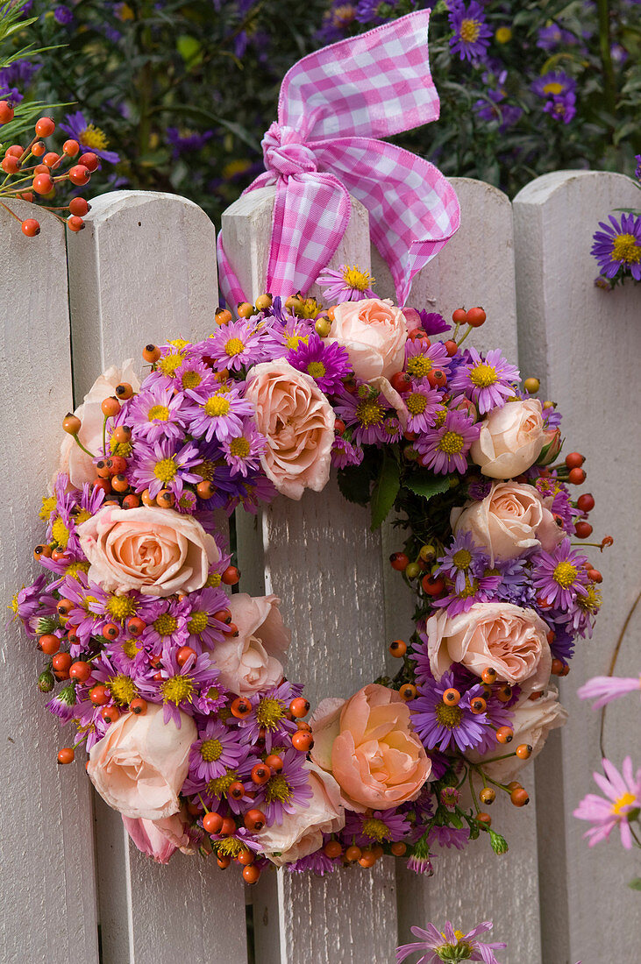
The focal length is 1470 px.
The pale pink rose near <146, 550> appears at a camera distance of 67.1 cm.
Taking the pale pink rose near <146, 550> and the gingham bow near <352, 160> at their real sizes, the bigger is the gingham bow.
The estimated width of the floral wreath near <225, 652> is 28.3 cm.
